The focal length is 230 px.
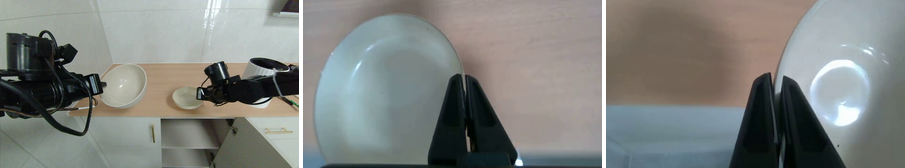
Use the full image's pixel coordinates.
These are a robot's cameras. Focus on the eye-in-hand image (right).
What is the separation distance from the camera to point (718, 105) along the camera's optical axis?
28.5 cm

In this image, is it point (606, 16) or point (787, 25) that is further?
point (787, 25)

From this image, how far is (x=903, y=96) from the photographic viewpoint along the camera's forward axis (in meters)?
0.16

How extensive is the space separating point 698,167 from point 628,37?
0.81 meters

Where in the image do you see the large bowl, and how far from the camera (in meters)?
(886,76), 0.167 meters

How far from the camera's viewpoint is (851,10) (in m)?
0.14

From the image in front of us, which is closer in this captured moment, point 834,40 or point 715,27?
point 834,40

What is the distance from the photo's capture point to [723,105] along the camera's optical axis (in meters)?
0.29

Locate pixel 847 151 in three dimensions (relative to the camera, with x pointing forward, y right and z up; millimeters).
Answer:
(167, 68, -50)

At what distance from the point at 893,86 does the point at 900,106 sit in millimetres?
16

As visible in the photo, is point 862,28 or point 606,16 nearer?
point 862,28

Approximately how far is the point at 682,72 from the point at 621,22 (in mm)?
97

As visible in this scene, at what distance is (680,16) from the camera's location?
319mm

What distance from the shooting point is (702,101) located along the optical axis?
279mm

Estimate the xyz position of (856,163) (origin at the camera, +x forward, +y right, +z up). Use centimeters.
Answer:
(16.2, 7.3, -5.8)

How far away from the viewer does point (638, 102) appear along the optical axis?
25.4 centimetres

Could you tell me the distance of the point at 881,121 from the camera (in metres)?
0.17

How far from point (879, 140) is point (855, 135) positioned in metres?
0.02
